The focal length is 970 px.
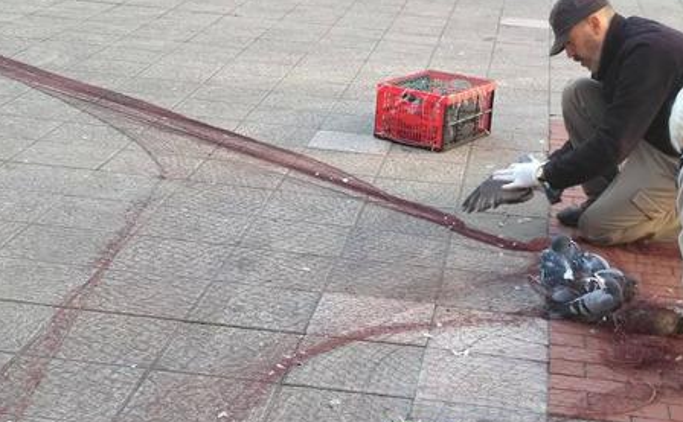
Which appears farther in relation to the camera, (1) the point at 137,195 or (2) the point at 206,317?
(1) the point at 137,195

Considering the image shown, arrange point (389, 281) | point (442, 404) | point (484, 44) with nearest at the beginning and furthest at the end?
point (442, 404)
point (389, 281)
point (484, 44)

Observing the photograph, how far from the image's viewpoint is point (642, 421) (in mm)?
3595

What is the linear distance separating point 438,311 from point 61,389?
5.42 ft

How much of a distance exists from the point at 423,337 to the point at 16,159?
116 inches

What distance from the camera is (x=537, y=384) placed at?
382 cm

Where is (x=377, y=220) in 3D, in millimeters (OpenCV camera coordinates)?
(197, 50, 5322)

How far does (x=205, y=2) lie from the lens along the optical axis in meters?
10.6

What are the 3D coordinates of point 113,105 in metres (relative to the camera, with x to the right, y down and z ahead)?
(-1.59, -0.73, 6.90)

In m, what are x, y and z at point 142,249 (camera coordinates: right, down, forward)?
(-0.97, 0.19, 4.80)

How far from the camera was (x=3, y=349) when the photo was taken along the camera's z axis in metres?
3.89

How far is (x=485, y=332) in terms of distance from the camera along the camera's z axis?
4198 mm

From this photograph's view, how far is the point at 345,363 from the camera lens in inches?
154

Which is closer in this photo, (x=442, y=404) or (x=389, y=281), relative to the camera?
(x=442, y=404)

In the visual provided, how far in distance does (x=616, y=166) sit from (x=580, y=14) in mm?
874

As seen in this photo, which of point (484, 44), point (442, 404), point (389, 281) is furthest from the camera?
point (484, 44)

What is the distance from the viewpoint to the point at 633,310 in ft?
14.1

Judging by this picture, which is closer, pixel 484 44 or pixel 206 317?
pixel 206 317

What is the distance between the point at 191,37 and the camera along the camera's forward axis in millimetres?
9037

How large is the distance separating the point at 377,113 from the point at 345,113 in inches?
23.1

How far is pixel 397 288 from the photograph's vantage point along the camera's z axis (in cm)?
456

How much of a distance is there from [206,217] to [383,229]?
3.09ft

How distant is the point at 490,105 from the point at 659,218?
1.90 meters
